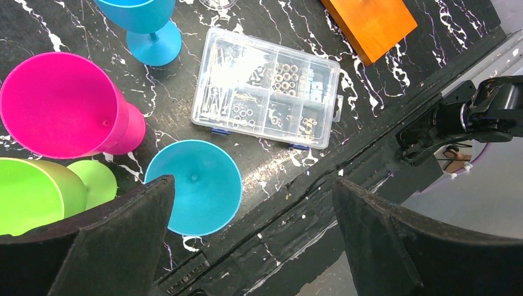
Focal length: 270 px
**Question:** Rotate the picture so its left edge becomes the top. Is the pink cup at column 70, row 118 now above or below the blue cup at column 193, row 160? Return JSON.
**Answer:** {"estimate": "above"}

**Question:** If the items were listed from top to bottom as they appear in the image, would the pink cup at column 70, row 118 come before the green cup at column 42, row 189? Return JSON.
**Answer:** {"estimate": "yes"}

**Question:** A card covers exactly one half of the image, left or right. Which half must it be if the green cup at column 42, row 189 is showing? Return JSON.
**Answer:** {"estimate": "right"}

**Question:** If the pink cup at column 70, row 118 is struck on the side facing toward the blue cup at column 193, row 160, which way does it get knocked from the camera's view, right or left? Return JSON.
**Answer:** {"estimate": "left"}

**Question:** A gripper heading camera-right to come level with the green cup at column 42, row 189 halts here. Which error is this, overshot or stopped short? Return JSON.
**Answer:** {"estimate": "overshot"}

